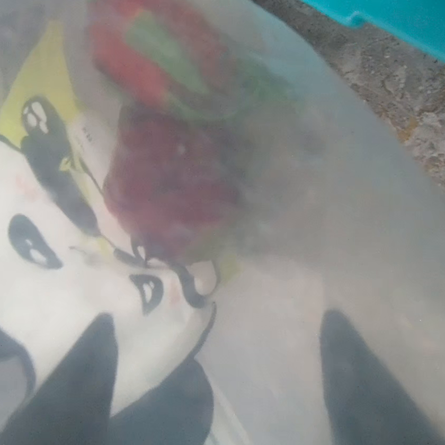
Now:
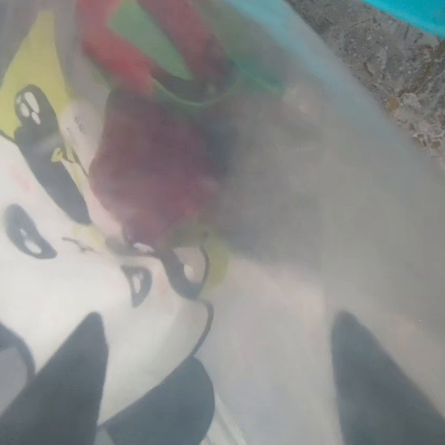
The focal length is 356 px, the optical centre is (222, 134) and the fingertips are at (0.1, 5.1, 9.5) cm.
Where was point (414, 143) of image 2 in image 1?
[431, 168]
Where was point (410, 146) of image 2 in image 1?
[425, 178]
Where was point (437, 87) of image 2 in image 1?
out of view
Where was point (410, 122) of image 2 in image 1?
[430, 141]
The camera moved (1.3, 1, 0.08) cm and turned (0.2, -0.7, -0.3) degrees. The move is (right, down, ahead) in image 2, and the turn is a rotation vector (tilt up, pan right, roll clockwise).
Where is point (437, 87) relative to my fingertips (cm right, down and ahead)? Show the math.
Same point in image 1: out of view, so can't triangulate
Depth by eye: about 16.3 cm
Right of the camera: about 9.9 cm
Down from the camera: about -2.0 cm
Offset = (right, down, depth) - fingertips = (9.9, -2.0, 16.3) - (0.1, 5.1, 9.5) = (9.8, -7.1, 6.8) cm
Between the fingers? no
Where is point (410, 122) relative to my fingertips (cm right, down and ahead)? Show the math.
Same point in image 1: (430, 141)
Lens distortion: small
Corrected for the turn = (430, 141) rotated by (-0.2, 0.7, 0.3) degrees = (436, 143)
Parallax in x = 436 - 410 = 26 px
Pixels from centre = 436 - 222 = 214 px
Depth = (focal length * move right - pixels from centre * move ahead) / parallax = (356 * 1.3 - 214 * 0.08) / 26 = (462.8 - 17.12) / 26 = 445.68 / 26 = 17.1 cm
Right of the camera = (x - centre x) * depth / focal length = (410 - 222) * 17.1 / 356 = 9.0 cm
Down from the camera = (y - centre y) * depth / focal length = (122 - 134) * 17.1 / 356 = -0.6 cm
Offset = (right, down, depth) - fingertips = (9.0, -0.6, 17.1) - (0.1, 5.1, 9.5) = (8.9, -5.7, 7.6) cm
Between the fingers? no
